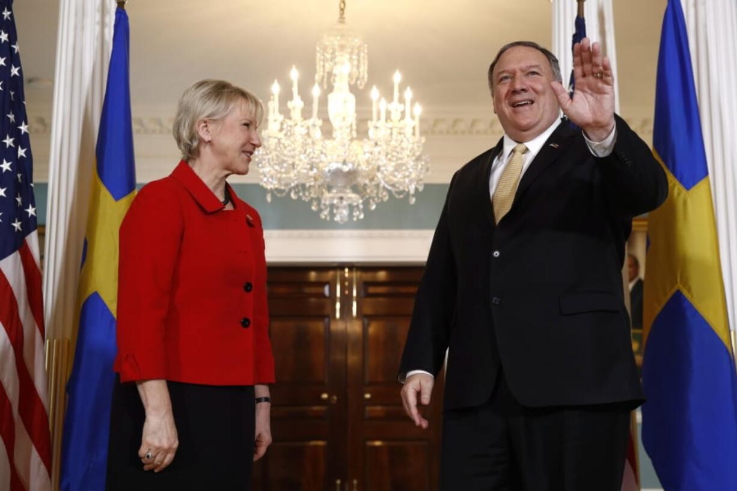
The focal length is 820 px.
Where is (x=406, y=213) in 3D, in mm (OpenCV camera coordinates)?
(297, -248, 6414)

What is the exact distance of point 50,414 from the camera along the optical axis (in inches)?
103

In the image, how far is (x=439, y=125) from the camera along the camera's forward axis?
6.44 meters

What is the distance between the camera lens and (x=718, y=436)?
2.26 metres

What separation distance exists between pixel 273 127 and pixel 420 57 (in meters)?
1.24

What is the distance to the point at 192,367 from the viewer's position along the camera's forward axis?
178 centimetres

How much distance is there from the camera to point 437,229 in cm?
209

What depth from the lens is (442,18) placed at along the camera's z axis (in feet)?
15.6

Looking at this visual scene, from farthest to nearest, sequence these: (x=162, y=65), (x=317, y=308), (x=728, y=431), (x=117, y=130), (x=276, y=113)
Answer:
1. (x=317, y=308)
2. (x=162, y=65)
3. (x=276, y=113)
4. (x=117, y=130)
5. (x=728, y=431)

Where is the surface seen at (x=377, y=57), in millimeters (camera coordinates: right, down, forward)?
(61, -1224, 5379)

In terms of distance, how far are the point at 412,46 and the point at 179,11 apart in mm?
1430

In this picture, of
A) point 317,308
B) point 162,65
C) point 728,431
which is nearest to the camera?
point 728,431

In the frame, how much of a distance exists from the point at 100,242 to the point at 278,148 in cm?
219

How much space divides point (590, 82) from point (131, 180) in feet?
5.38

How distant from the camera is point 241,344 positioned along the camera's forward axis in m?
1.86

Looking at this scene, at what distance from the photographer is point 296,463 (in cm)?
639

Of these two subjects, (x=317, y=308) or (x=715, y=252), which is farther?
(x=317, y=308)

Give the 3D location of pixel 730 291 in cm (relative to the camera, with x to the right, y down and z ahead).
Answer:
(118, 15, 270)

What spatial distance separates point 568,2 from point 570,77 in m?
0.44

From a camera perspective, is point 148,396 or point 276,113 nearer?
point 148,396

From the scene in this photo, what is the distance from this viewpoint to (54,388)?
103 inches

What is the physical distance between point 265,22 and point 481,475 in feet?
12.1

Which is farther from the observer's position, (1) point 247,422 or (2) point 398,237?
(2) point 398,237
